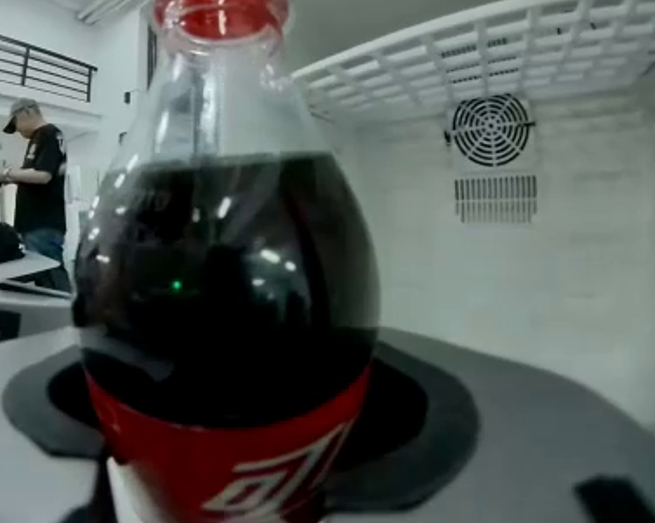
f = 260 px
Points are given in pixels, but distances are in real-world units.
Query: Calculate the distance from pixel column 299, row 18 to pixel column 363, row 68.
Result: around 11.8 cm
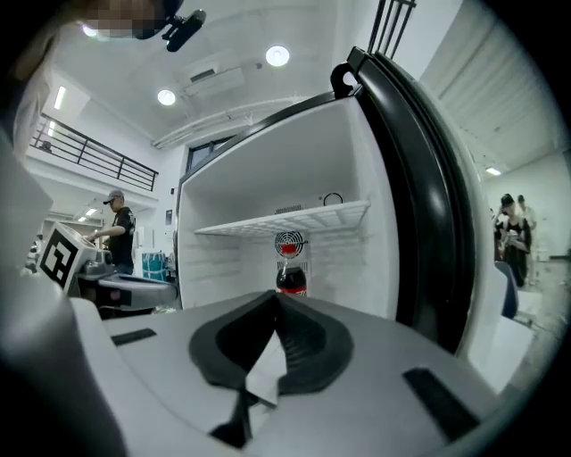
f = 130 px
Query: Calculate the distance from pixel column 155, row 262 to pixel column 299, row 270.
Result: around 377.5 cm
